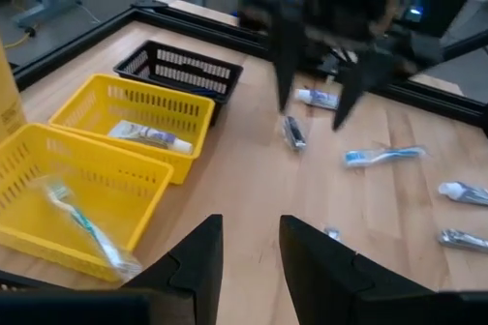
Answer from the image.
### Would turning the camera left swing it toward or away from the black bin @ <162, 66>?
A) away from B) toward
B

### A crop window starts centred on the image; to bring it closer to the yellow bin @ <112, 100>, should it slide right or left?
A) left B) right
A

